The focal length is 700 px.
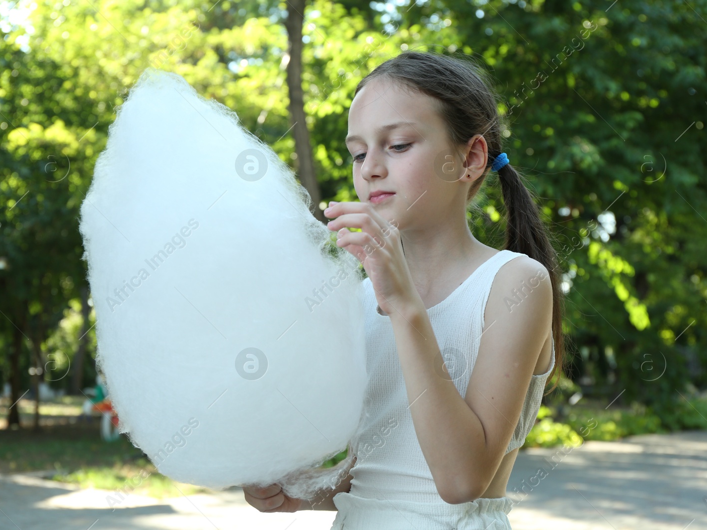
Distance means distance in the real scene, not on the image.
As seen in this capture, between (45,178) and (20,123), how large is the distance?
84cm

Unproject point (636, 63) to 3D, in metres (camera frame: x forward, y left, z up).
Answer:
(8.50, -3.43, 2.44)

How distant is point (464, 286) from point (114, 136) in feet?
2.44

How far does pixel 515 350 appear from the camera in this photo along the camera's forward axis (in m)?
1.20

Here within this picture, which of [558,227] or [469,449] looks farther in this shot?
[558,227]

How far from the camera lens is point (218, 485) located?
4.18 ft

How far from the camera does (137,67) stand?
9.29m

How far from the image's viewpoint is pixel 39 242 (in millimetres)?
11336

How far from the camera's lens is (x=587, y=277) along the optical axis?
869 centimetres

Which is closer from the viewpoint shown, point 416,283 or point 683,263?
point 416,283

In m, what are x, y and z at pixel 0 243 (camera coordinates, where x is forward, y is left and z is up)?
(11.36, 5.73, 0.35)

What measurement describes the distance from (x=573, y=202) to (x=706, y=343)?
40.9ft

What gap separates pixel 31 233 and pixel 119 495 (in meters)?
5.82

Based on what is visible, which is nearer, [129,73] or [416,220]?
[416,220]

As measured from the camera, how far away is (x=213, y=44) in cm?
1029

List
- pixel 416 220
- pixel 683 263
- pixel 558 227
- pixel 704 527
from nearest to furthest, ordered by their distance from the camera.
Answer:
1. pixel 416 220
2. pixel 704 527
3. pixel 558 227
4. pixel 683 263

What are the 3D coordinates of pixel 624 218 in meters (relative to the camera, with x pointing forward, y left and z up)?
(14.53, -5.60, 0.96)

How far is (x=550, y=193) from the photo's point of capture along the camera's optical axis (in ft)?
26.0

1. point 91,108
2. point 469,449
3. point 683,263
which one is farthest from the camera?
point 683,263

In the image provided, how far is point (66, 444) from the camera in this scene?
1223 cm

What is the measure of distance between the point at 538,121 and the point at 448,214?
7428mm

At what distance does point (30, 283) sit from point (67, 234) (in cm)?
161

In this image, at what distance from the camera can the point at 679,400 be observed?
14271 mm
